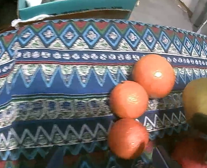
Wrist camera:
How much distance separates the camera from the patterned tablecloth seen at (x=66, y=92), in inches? 7 in
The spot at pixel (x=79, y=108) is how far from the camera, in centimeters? 17 cm
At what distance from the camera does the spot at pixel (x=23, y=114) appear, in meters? 0.14 m
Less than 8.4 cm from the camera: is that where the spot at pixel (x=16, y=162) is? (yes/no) No
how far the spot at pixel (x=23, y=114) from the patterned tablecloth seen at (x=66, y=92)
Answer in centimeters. 6 cm
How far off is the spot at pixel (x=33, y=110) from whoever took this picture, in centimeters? 15 cm
